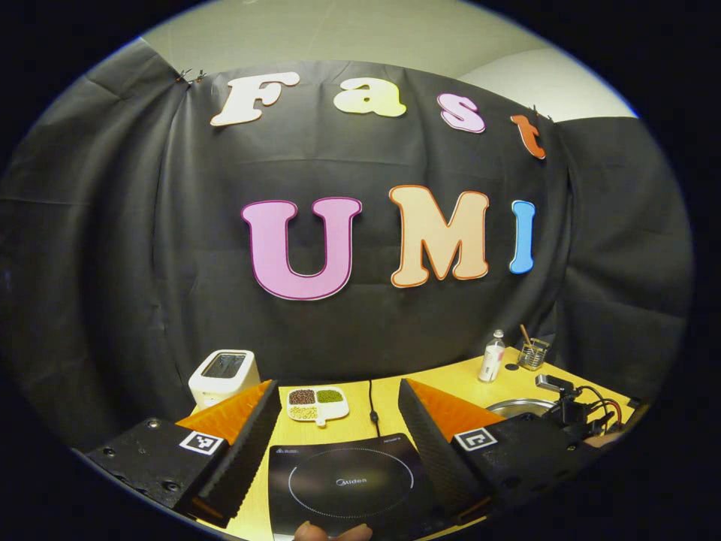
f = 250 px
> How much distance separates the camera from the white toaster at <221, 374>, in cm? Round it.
around 39 cm
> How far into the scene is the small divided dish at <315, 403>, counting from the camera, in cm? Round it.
around 51 cm
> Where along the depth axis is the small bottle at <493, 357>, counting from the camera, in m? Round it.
around 0.55 m
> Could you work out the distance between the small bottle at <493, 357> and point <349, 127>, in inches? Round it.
around 32 in
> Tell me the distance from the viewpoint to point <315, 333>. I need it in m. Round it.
around 0.60 m
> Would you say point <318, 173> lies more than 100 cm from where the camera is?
no
